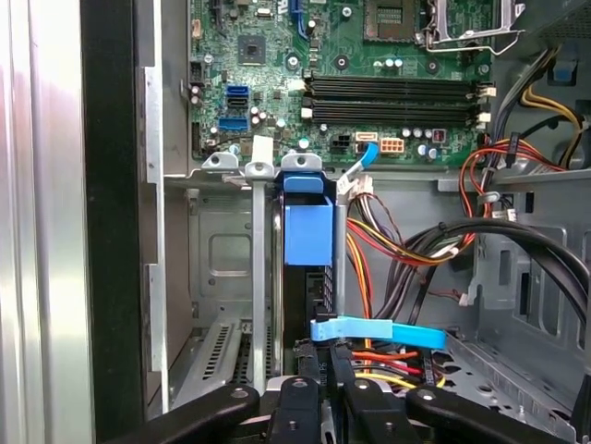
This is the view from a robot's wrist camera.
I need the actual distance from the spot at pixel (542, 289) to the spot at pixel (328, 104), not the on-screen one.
23.5 cm.
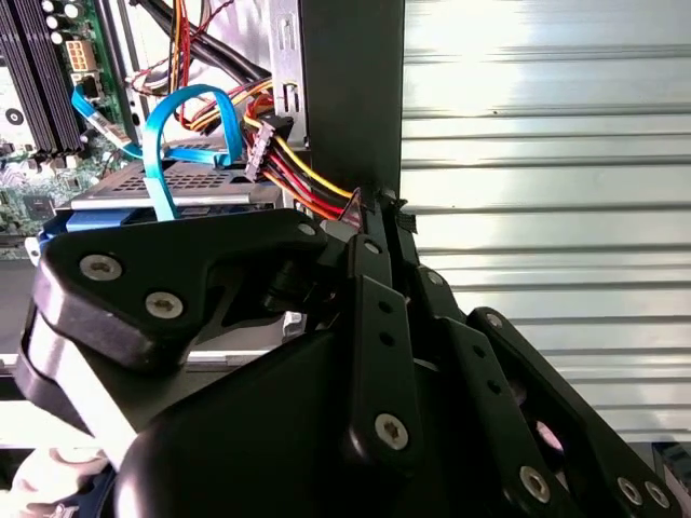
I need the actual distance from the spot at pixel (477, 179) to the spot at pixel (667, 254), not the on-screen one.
19.5 cm.
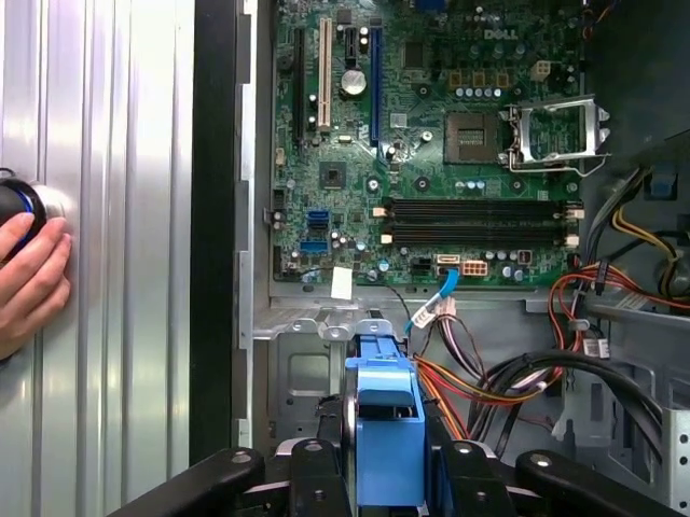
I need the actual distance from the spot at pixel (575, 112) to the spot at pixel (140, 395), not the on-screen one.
43.1 cm.
